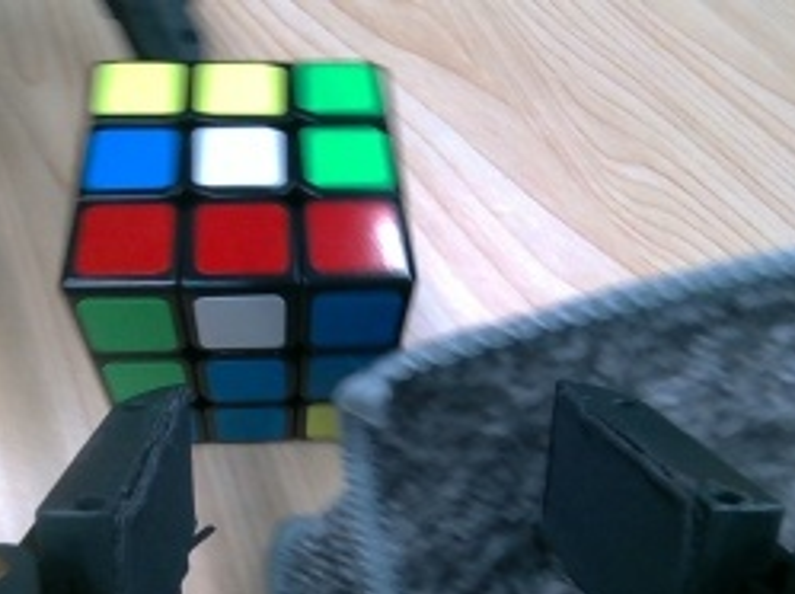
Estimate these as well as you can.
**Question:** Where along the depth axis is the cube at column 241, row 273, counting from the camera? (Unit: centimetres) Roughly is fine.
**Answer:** 10 centimetres

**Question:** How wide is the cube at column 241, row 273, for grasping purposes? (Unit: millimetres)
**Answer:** 48 millimetres

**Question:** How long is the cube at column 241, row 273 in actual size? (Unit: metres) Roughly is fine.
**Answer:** 0.08 metres

